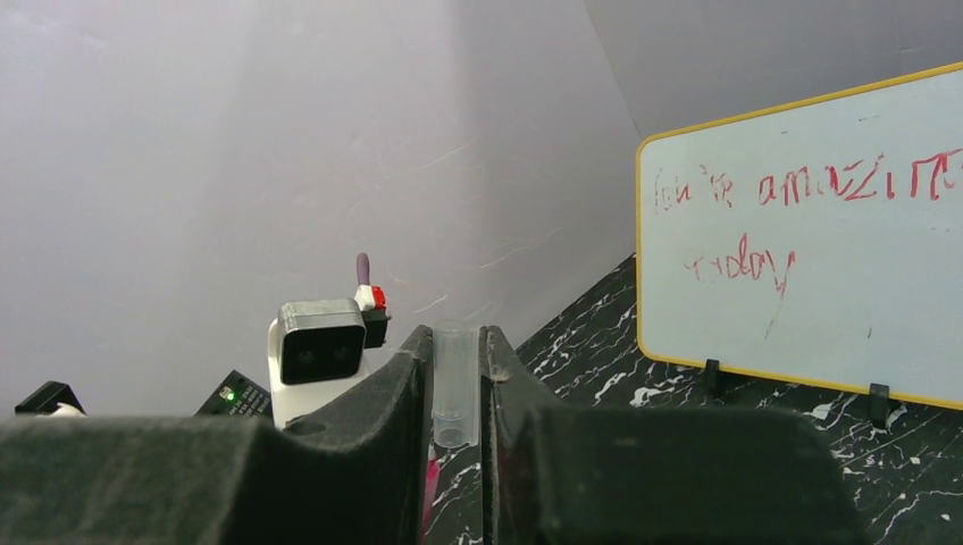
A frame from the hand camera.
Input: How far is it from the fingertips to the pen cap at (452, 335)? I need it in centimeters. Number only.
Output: 1.2
